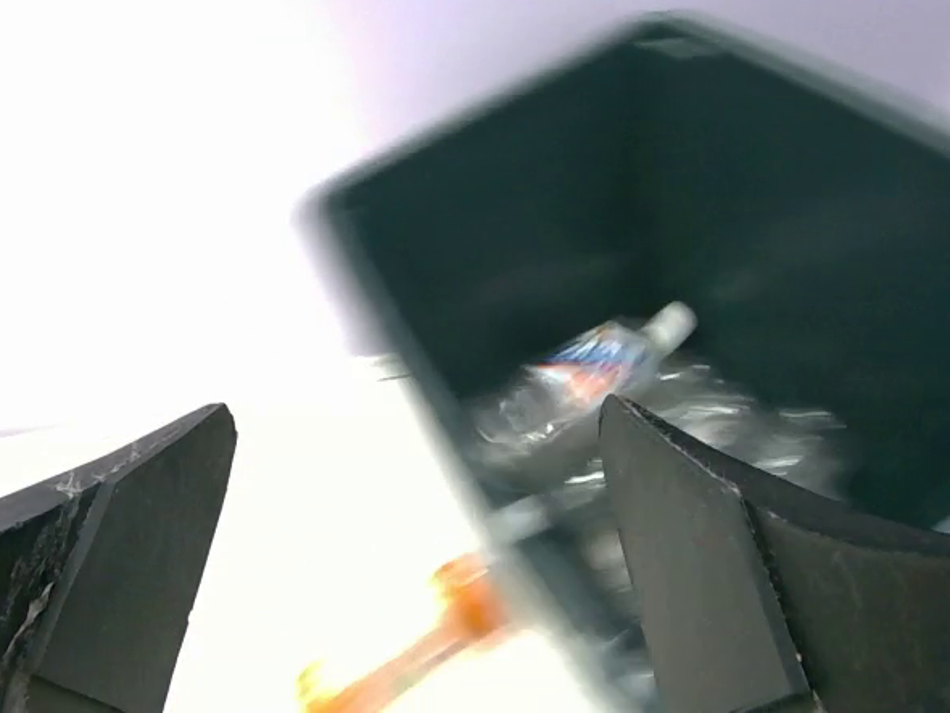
How far forward, along the gripper's axis, is the bin at (698, 166) from the tips of the jaws (centimeters)? -> 26.8 centimetres.
Is the bin at (698, 166) to the gripper's left or to its right? -> Right.
